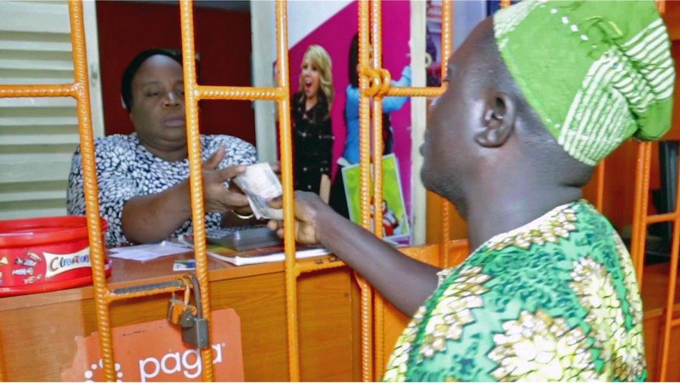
(1) Tell me which of the woman at column 159, row 160 and the green patterned shirt is more distant from the lens.
Solution: the woman
